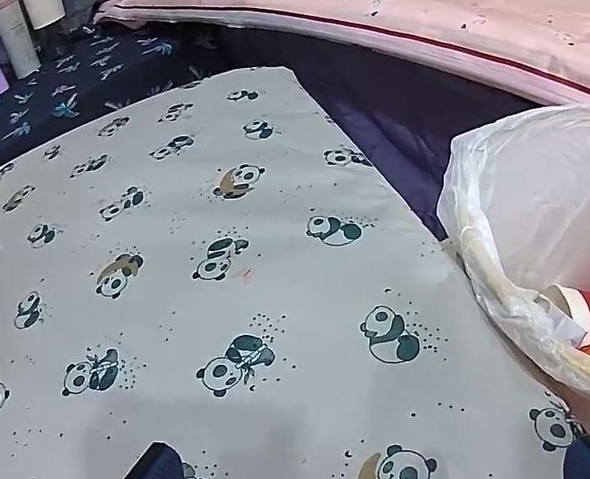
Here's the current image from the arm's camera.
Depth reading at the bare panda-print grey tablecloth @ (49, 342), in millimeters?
Around 262 millimetres.
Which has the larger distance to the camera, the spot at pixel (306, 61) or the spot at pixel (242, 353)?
The spot at pixel (306, 61) is further.
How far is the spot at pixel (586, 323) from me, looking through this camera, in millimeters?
It's roughly 336 millimetres from the lens.
